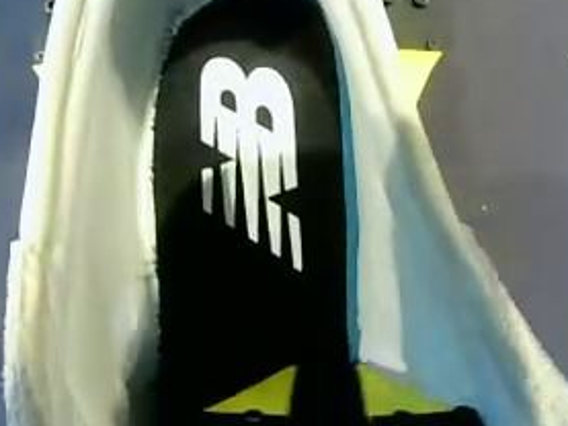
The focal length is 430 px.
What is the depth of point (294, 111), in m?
0.109
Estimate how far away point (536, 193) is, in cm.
16.7
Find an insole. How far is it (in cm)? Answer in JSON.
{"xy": [249, 111], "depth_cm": 10.9}
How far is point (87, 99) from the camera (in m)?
0.072
